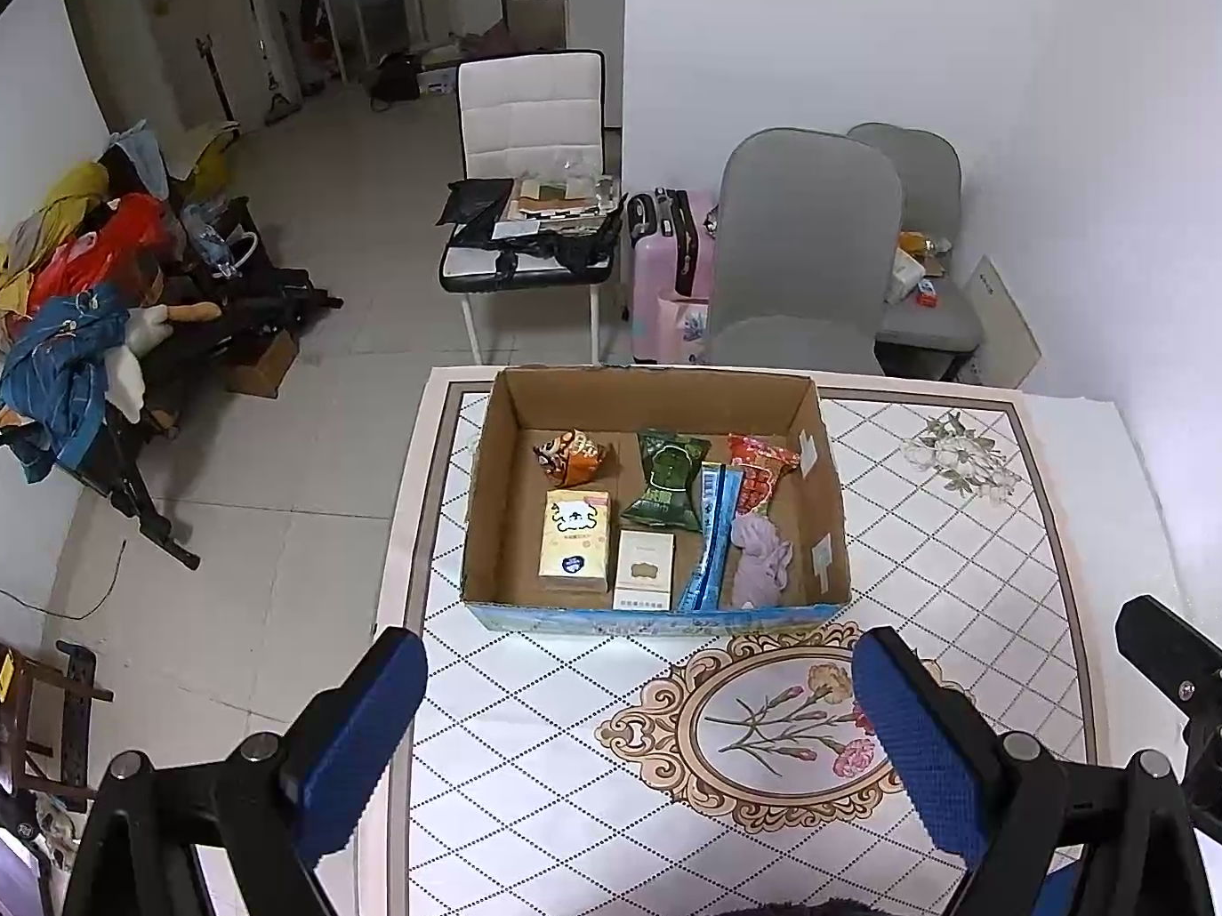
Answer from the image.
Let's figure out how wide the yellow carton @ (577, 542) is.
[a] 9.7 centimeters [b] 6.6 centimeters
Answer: b
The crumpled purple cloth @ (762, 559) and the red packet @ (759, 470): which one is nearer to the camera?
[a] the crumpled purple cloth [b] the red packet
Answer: a
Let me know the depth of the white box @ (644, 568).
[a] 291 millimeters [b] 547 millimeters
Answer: b
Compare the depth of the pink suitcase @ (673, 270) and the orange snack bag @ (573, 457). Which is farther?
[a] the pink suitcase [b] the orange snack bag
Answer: a
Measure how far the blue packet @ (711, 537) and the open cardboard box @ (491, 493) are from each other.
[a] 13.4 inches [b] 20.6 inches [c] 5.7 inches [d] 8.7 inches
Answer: d
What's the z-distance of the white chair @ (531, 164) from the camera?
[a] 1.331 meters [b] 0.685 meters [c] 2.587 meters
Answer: a
